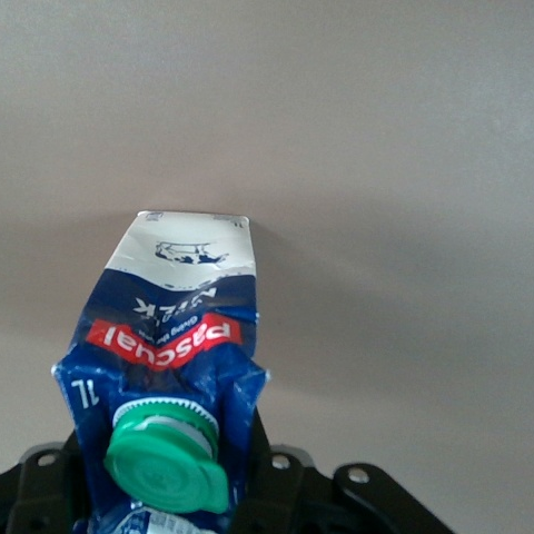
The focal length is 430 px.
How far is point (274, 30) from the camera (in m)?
0.248
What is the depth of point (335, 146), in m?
0.269
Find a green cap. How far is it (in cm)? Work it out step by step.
Location: (168, 460)
Edges: (105, 457), (216, 457)
Size in the image = 216 - 105 = 111 px
True size ~ 3.0 cm
Depth = focal length * true size / size in the image = 430 * 3.0 / 111 = 11.6 cm
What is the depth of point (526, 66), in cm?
24.9
